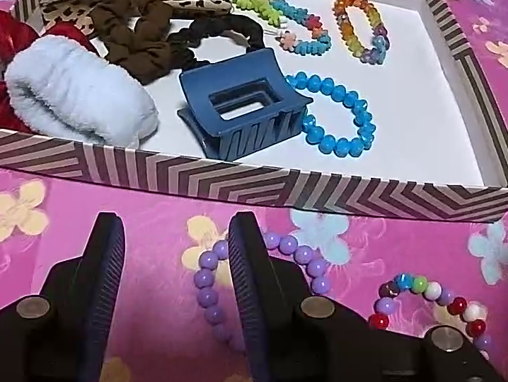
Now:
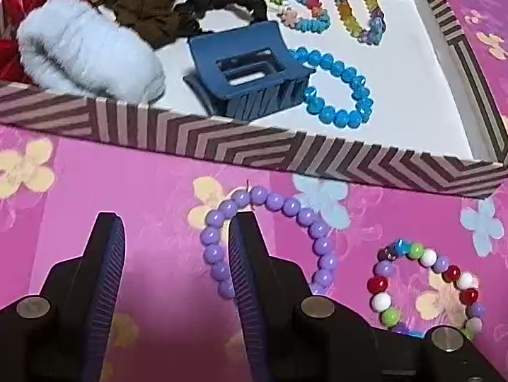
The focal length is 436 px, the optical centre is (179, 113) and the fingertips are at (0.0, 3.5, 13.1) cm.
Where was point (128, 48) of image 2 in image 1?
[116, 88]
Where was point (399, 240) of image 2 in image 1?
[402, 274]
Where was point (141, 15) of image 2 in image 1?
[132, 49]
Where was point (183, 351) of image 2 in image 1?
out of view
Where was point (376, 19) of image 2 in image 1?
[379, 37]
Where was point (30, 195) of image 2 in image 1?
[23, 239]
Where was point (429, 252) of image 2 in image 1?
[433, 285]
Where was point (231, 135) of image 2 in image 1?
[222, 175]
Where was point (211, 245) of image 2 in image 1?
[205, 289]
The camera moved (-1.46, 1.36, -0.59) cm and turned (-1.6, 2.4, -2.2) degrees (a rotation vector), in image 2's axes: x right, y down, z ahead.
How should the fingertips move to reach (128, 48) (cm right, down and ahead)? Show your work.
In image 1: (116, 88)
Lens distortion: small
Corrected for the turn = (116, 88) rotated by (1.6, -2.4, 2.2) degrees = (98, 73)
Shift in x = 98 - 128 = -30 px
Pixels from centre = 98 - 179 = -81 px
Depth = (focal length * move right - pixels from centre * move ahead) / shift = (436 * (-1.46) - (-81) * (-0.59)) / (-30) = (-636.56 - 47.79) / (-30) = -684.35 / (-30) = 22.8 cm
Right of the camera = (x - centre x) * depth / focal length = (128 - 179) * 22.8 / 436 = -2.7 cm
Down from the camera = (y - centre y) * depth / focal length = (48 - 113) * 22.8 / 436 = -3.4 cm
From the fingertips = (right, down, depth) - fingertips = (-2.7, -3.4, 22.8) - (0.0, 3.5, 13.1) = (-2.7, -6.9, 9.7) cm
Between the fingers? no
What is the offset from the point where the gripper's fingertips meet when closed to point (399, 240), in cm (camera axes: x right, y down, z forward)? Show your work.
In image 1: (402, 274)
Lens distortion: too large to triangulate
Depth by eye ~ 20.2 cm
Right of the camera ~ 11.6 cm
Down from the camera ~ 6.7 cm
From the fingertips = (right, down, depth) - fingertips = (11.6, 6.7, 20.2) - (0.0, 3.5, 13.1) = (11.6, 3.2, 7.1) cm
Between the fingers? no
